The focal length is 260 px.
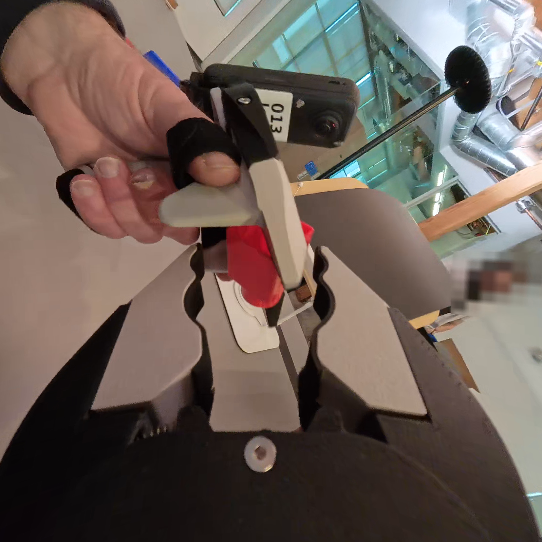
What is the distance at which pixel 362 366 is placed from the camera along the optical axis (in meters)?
0.072

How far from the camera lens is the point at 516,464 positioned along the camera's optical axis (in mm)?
3414

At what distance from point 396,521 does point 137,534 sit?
40 mm

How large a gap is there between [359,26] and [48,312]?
6.585 meters

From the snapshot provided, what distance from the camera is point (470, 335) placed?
386.6 centimetres

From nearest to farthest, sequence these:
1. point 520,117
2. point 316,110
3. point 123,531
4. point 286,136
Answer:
point 123,531 < point 316,110 < point 286,136 < point 520,117

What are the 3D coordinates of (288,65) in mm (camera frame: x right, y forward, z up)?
(305, 4961, 3840)

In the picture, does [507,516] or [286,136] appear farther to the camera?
[286,136]

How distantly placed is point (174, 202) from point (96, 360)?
0.244 ft

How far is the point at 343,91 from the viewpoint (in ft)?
0.596

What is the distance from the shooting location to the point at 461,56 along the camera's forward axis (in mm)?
1600

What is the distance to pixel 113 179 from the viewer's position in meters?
0.141

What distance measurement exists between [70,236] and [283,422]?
425mm

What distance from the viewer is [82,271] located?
10.71 inches

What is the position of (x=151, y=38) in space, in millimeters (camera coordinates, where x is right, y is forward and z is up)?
(-413, 884, 795)

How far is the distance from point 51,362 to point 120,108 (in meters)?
0.207

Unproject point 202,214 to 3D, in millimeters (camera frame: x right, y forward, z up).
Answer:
(-30, 113, 25)

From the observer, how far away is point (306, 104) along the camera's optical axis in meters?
0.185

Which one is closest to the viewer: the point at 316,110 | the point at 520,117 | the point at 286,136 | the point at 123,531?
the point at 123,531

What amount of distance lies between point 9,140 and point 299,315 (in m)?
2.791

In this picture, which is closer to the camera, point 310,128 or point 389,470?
point 389,470

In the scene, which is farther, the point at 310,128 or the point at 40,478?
the point at 310,128

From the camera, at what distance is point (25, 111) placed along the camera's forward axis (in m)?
0.169
